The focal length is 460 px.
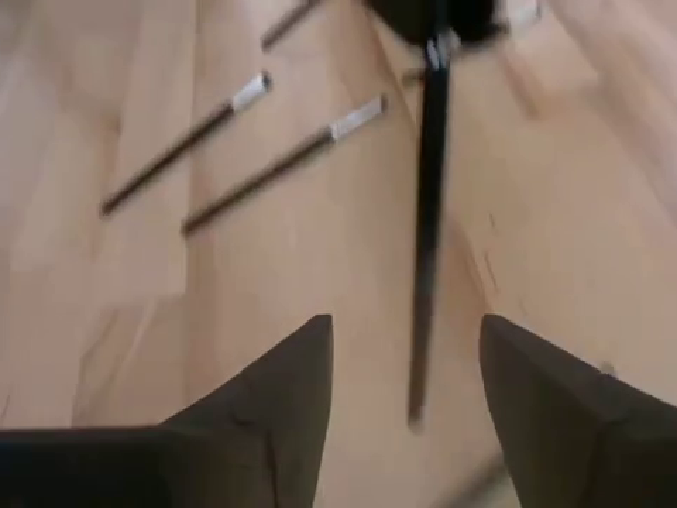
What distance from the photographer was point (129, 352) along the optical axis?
0.697 feet

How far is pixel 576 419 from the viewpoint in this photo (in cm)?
6.5

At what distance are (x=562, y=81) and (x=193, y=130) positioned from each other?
9.52 inches

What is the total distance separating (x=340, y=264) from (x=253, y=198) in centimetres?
6.8

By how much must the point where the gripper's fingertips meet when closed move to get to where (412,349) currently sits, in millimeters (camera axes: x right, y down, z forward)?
(15, 23, 92)

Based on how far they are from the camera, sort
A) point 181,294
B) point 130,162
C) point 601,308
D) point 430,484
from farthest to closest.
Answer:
point 130,162 → point 181,294 → point 601,308 → point 430,484

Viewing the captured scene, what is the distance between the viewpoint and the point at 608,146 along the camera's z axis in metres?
0.258

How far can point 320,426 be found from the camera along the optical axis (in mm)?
88

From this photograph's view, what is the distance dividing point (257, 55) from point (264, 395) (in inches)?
12.61

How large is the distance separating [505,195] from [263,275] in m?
0.135

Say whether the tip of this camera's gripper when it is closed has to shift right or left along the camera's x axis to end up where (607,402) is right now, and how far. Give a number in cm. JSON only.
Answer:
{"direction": "right", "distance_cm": 2.1}

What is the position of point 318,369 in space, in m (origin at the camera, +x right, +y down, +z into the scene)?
(-0.004, 0.020, 0.082)

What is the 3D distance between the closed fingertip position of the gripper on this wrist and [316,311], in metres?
0.110

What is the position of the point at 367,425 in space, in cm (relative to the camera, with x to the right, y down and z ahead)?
(1.2, 6.9, 18.4)

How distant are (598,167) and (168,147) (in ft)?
0.836

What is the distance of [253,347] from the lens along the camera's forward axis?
20.8 cm

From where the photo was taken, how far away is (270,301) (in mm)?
220

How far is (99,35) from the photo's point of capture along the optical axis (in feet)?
1.213

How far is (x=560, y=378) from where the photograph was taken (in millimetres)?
72

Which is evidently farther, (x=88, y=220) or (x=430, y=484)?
(x=88, y=220)

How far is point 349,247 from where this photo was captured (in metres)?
0.234

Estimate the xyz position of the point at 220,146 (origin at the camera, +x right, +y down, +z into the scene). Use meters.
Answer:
(-0.072, -0.066, 0.285)

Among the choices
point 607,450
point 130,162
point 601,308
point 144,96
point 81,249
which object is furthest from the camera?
point 144,96

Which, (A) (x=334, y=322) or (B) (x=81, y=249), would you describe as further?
(B) (x=81, y=249)

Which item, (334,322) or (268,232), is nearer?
(334,322)

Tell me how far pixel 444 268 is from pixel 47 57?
342 millimetres

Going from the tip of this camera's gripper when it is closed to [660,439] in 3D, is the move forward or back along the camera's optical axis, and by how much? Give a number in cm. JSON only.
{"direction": "back", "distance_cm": 5.5}
